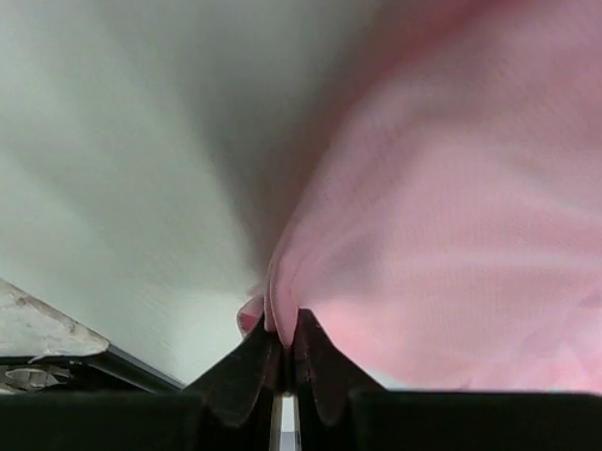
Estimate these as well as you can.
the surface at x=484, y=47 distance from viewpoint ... 74 mm
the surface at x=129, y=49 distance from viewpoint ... 70 mm
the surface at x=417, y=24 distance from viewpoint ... 70 mm
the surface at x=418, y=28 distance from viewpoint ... 71 mm
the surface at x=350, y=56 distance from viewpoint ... 74 mm
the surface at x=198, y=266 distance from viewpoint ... 135 mm
